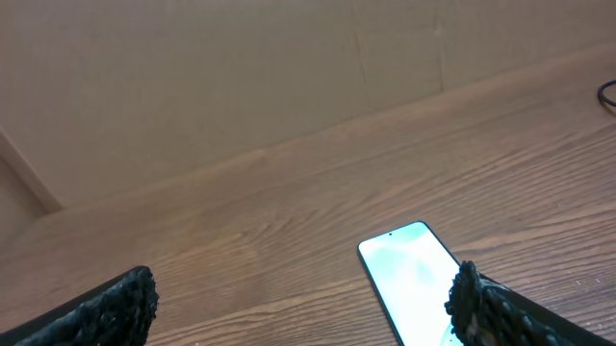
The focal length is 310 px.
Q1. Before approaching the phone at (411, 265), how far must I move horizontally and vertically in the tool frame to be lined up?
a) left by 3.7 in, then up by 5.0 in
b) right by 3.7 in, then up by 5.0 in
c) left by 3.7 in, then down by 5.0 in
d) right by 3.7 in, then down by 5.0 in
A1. d) right by 3.7 in, then down by 5.0 in

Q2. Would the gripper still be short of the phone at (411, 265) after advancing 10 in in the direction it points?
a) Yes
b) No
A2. b) No

